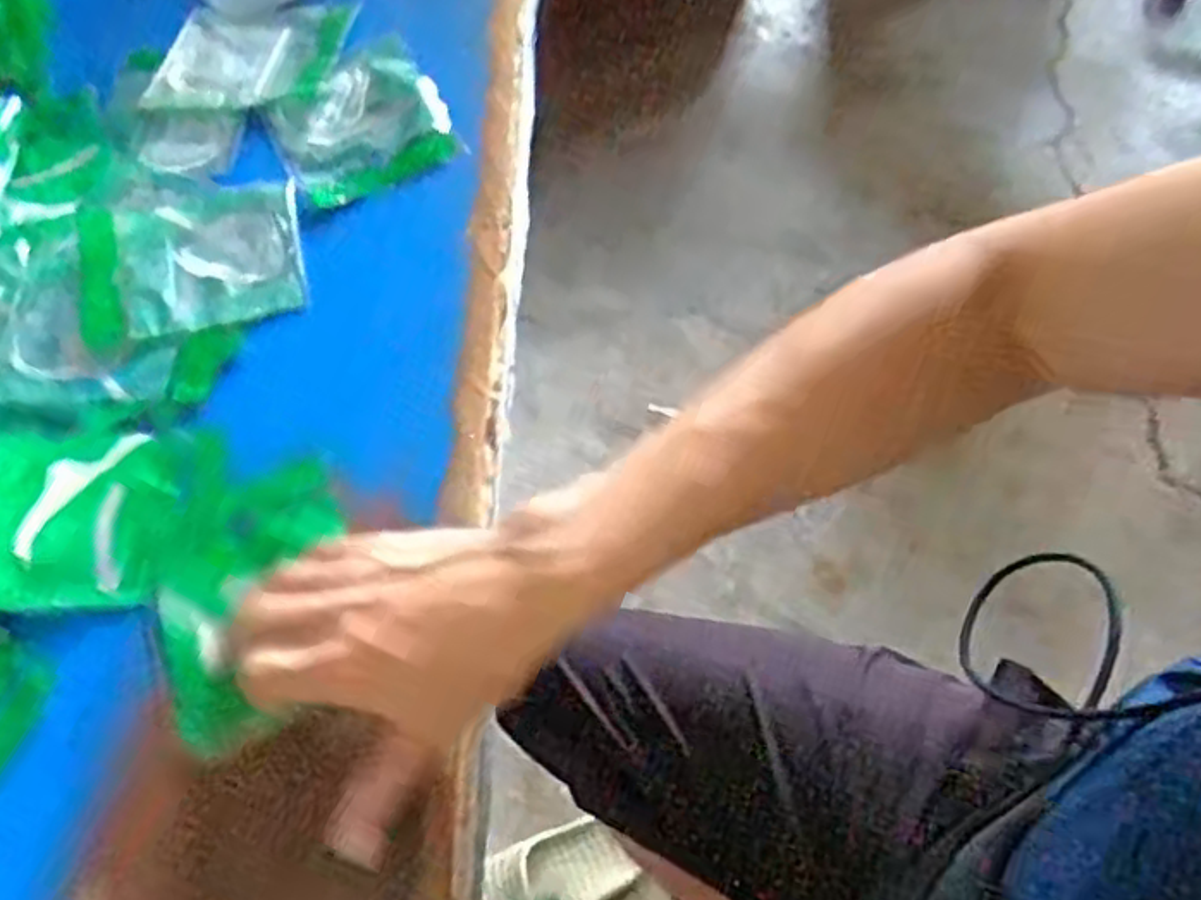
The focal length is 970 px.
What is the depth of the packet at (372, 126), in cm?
64.2
